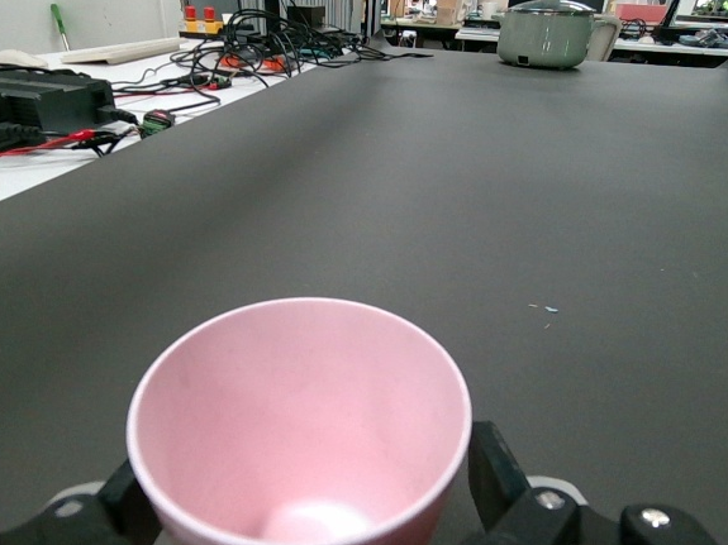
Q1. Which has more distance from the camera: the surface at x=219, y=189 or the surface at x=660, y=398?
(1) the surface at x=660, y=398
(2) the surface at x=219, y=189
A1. 2

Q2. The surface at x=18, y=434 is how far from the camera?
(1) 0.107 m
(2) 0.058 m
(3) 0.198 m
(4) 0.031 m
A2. 3

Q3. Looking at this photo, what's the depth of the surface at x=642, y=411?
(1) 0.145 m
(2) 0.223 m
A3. 2

